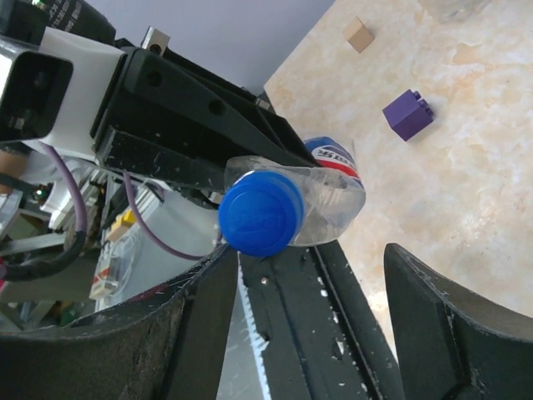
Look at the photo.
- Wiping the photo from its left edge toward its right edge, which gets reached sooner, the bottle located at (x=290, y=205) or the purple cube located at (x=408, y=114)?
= the bottle
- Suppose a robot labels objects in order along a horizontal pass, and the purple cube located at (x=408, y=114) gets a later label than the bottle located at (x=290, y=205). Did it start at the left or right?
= left
